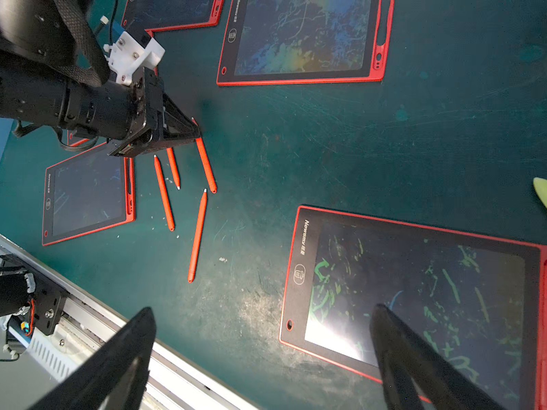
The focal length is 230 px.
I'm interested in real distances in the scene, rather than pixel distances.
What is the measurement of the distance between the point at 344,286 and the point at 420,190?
12.1 cm

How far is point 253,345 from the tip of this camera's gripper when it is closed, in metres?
0.21

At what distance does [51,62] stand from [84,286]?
0.33 m

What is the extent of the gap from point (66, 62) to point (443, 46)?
37.0 centimetres

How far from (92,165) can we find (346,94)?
43.3 cm

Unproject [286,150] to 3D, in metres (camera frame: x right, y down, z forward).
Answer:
(0.016, -0.066, 0.291)

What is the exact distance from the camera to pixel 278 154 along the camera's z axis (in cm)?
29.4

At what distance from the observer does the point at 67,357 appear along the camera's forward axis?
1.172ft

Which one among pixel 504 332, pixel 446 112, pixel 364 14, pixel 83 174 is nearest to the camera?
pixel 504 332

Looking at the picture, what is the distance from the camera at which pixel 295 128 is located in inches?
11.45

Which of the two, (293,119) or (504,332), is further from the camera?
(293,119)

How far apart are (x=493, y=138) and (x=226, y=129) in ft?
0.97

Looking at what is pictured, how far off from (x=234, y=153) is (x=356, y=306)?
0.737ft

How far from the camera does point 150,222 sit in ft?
1.12

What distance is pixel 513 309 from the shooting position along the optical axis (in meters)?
0.22

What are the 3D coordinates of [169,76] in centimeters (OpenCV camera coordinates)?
(-17.4, -20.0, 36.2)

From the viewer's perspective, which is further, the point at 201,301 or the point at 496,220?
the point at 201,301

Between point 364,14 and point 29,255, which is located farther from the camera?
point 29,255

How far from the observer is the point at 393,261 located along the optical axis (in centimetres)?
24.6

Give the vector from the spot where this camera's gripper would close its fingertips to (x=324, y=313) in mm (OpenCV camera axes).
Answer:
(60, 63, 162)

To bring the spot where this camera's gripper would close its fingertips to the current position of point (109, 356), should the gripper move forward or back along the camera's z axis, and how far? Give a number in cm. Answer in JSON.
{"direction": "back", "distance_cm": 2.8}

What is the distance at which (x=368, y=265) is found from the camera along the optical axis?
0.25m

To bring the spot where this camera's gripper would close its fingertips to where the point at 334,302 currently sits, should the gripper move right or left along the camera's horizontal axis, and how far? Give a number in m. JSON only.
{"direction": "right", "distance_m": 0.070}

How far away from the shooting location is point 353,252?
25.7 cm

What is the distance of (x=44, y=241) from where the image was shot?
0.41 metres

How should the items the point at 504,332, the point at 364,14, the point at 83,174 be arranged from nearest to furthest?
1. the point at 504,332
2. the point at 364,14
3. the point at 83,174

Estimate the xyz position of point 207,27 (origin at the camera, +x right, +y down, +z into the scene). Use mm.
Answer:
(-106, -267, 350)
